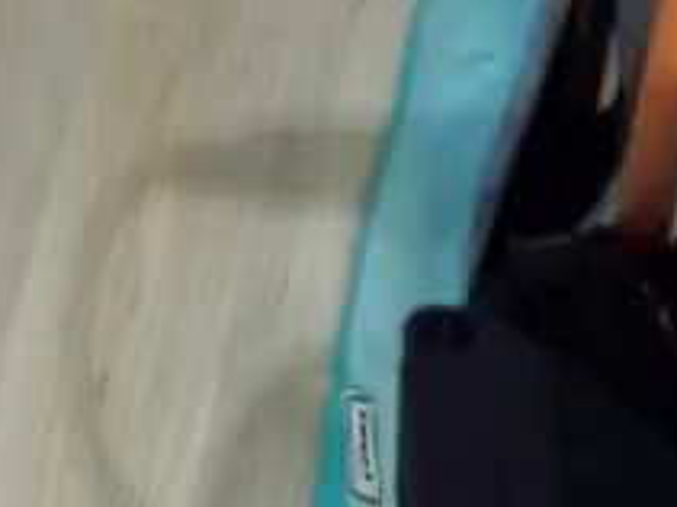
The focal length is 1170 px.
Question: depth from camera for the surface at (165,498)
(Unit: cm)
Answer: Roughly 41 centimeters.

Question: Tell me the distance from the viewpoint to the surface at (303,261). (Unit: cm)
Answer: 41 centimeters or so.

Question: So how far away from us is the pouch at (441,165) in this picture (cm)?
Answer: That's 32 centimeters.

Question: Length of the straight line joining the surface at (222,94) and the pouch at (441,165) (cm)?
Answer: About 12 centimeters, straight-line.

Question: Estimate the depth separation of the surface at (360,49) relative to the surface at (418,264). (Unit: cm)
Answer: by 9 centimeters

